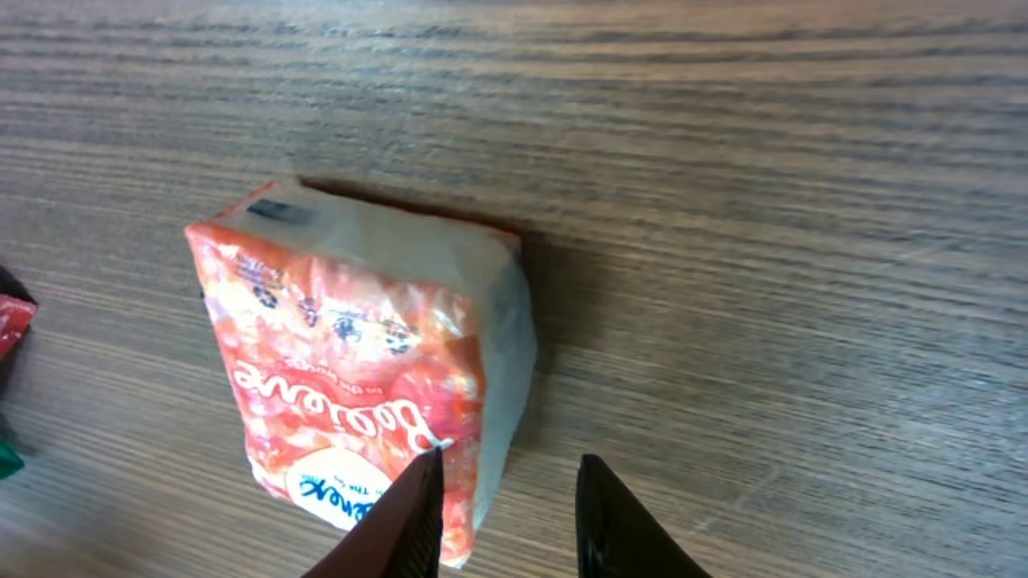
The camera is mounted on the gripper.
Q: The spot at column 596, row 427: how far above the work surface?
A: 0.000 meters
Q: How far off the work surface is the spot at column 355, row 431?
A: 0.025 meters
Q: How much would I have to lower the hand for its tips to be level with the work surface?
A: 0.023 meters
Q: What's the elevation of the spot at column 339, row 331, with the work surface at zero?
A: 0.024 meters
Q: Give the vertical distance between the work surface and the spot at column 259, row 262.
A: 0.023 meters
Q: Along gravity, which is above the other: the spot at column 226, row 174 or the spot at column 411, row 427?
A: the spot at column 411, row 427
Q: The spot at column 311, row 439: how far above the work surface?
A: 0.025 meters
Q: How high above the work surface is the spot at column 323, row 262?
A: 0.021 meters
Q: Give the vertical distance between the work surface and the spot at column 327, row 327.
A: 0.024 meters
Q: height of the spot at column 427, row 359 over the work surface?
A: 0.025 meters
